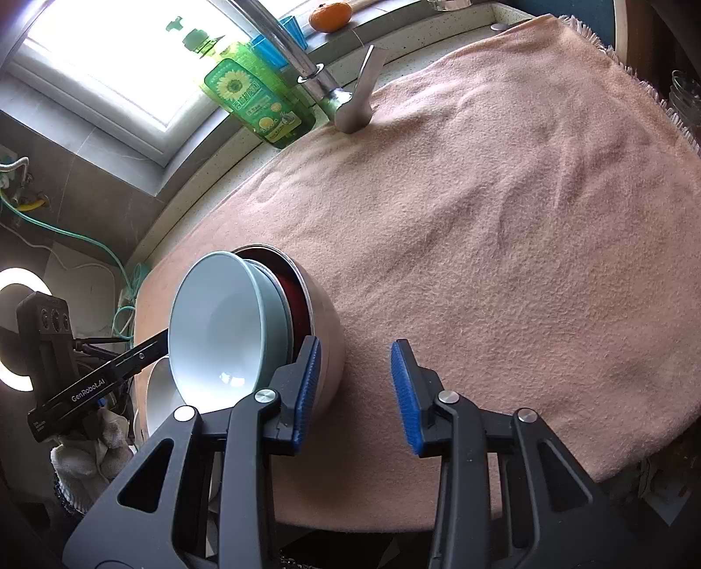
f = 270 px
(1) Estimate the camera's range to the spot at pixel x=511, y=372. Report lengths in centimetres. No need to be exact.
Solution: about 14 cm
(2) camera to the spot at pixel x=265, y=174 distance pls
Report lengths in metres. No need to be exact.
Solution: about 0.32 m
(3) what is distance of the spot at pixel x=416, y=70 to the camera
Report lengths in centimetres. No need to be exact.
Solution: about 30 cm
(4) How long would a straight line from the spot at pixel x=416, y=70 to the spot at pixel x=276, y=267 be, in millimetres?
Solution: about 351 mm
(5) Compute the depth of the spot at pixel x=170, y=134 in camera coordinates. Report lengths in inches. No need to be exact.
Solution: about 17 in
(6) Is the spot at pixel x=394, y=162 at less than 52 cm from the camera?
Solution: yes
